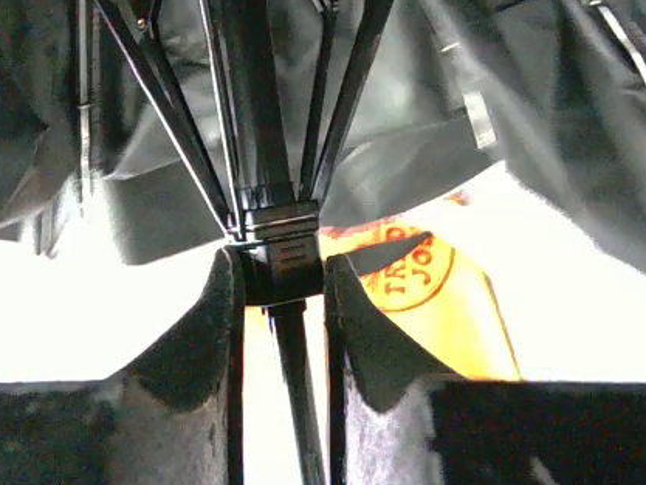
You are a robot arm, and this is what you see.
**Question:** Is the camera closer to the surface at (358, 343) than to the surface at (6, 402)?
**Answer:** no

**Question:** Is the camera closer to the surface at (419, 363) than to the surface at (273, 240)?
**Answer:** yes

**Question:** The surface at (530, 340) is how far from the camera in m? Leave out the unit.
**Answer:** 0.621

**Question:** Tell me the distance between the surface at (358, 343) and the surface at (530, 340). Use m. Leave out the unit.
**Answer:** 0.571

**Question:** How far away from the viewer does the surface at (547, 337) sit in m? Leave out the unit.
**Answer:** 0.594

